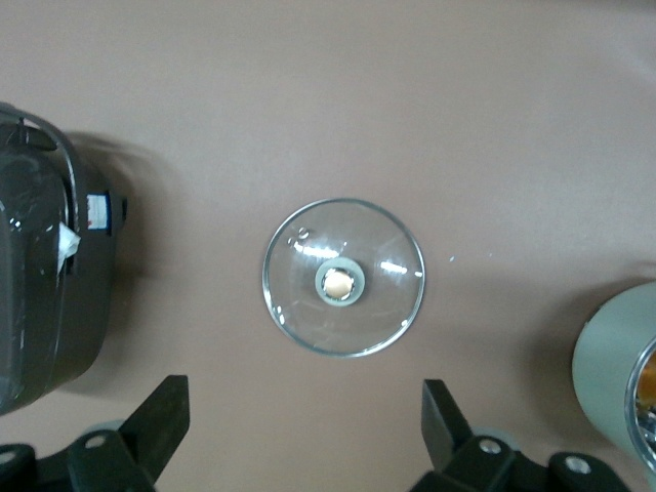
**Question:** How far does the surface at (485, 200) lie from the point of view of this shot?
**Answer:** about 57.5 cm

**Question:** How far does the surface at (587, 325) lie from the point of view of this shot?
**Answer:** about 55.6 cm

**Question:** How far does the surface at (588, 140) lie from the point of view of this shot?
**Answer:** about 55.9 cm

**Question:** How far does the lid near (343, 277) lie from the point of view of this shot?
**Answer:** about 54.4 cm

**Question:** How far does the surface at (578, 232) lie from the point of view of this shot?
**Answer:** about 56.8 cm

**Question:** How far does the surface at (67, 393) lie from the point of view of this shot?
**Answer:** about 64.4 cm

